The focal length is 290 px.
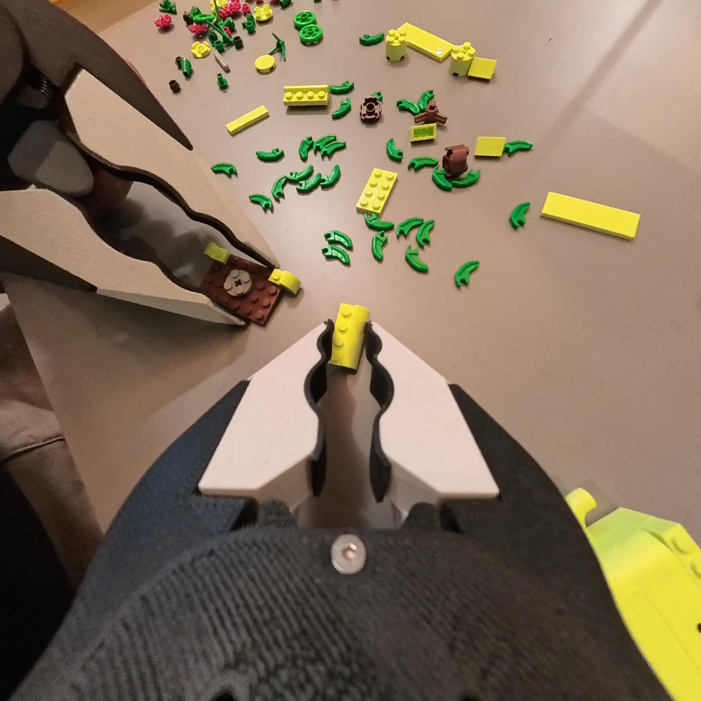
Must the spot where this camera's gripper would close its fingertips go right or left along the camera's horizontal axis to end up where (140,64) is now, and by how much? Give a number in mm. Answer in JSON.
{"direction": "left", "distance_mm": 179}

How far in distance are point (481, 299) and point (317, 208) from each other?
0.116 metres

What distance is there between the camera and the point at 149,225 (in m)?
0.197

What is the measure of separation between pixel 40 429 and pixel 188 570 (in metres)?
0.225

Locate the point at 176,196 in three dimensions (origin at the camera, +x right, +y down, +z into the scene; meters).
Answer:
(-0.079, -0.070, 0.133)

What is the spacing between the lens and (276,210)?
7.54 inches

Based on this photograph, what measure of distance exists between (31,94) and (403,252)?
0.545 ft

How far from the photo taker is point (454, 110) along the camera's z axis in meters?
0.203

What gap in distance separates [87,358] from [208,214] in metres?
0.114

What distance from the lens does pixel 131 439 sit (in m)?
0.154

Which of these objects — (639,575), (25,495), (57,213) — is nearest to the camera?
(639,575)

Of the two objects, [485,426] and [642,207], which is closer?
[485,426]

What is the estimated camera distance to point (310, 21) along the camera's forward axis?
24.0 centimetres

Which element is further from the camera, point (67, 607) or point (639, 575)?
point (67, 607)

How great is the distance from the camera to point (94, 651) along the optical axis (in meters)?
0.040

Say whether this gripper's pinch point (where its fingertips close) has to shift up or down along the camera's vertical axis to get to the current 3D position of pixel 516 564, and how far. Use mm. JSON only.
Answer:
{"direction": "down", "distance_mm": 50}

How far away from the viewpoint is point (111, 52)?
0.114m

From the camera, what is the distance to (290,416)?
0.267ft

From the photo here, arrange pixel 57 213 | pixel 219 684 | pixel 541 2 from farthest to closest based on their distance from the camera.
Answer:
pixel 541 2 > pixel 57 213 > pixel 219 684

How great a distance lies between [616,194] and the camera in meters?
0.172

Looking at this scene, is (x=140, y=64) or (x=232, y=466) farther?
(x=140, y=64)

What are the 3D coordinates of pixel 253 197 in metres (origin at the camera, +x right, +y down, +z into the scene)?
(-0.064, -0.100, 0.193)

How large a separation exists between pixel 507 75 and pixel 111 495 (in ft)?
1.174

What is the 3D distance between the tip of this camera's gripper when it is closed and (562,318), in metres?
0.110

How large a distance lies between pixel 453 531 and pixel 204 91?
1.074ft

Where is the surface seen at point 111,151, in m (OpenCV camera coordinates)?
(-0.098, -0.081, 0.120)

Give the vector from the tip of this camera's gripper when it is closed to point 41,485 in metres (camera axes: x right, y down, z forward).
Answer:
(-0.178, 0.092, 0.017)
